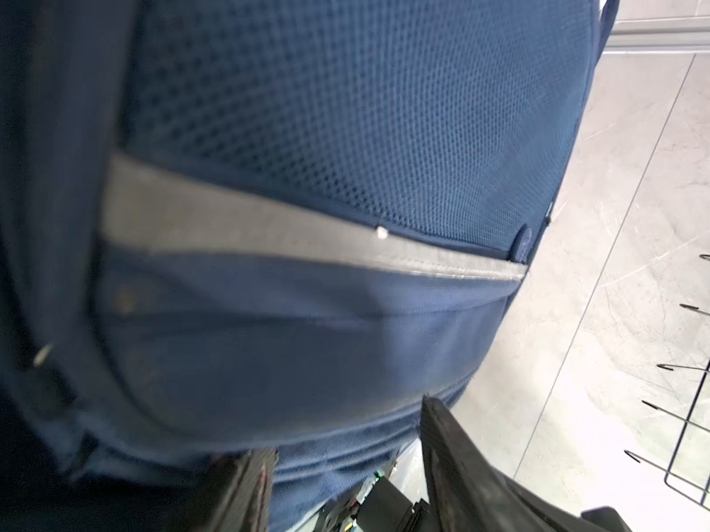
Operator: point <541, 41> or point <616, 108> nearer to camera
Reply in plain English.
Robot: Point <541, 41>, by the look of it.
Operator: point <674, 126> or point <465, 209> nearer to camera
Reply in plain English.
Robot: Point <465, 209>, by the look of it.
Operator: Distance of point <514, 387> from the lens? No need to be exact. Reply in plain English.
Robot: 61 centimeters or so.
